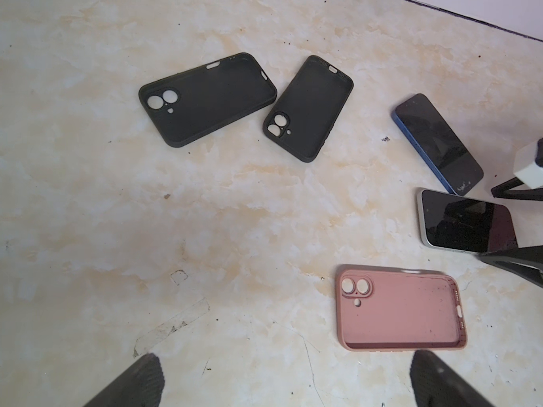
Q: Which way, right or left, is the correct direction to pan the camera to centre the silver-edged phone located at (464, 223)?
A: right
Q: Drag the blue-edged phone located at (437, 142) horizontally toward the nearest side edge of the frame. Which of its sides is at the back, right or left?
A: left
